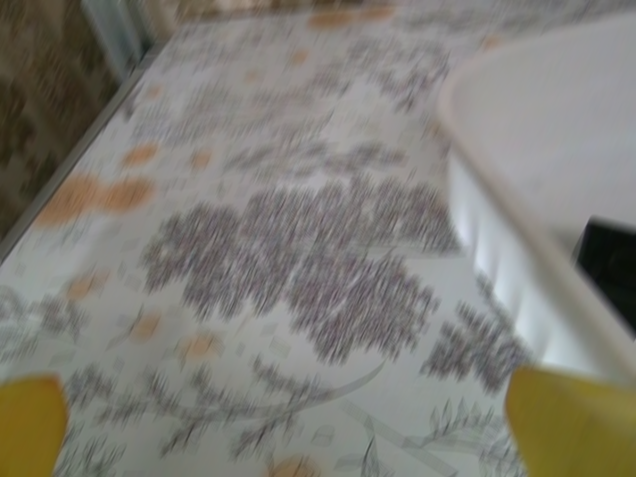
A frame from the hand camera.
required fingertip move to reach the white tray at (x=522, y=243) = 6.2 cm right, 2.0 cm up, 3.2 cm forward.
